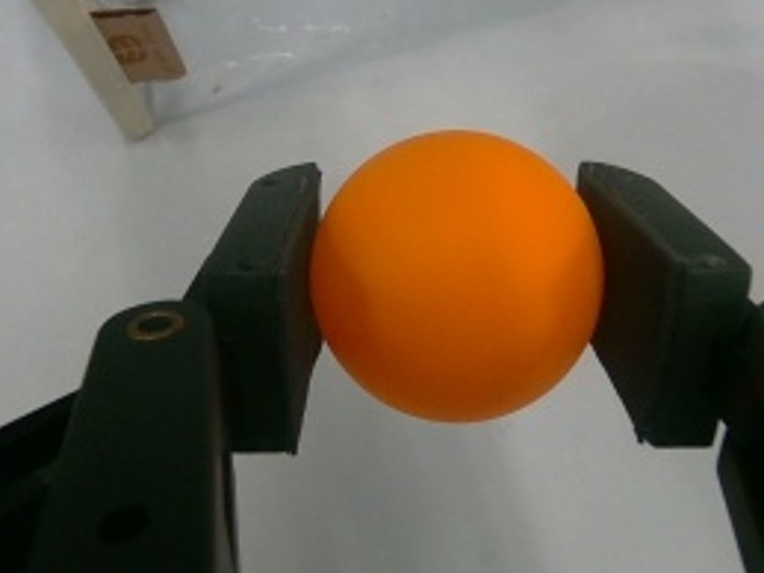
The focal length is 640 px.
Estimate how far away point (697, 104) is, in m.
0.21
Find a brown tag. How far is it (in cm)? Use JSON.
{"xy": [131, 31], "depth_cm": 17.8}
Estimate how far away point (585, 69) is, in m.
0.22
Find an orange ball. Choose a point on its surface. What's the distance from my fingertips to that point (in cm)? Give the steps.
Where the fingertips would meet: pixel (453, 267), depth ~ 11.2 cm
Orange ball: pixel (458, 267), depth ~ 8.4 cm
Ahead = object depth - fingertip depth = 8.4 - 11.2 = -2.8 cm
Right of the fingertips ~ -0.2 cm
Down from the fingertips ~ -0.2 cm
Total distance = sqrt(ahead**2 + right**2 + down**2) = sqrt((-2.8)**2 + (-0.2)**2 + (-0.2)**2) = 2.8 cm
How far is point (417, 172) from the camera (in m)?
0.09
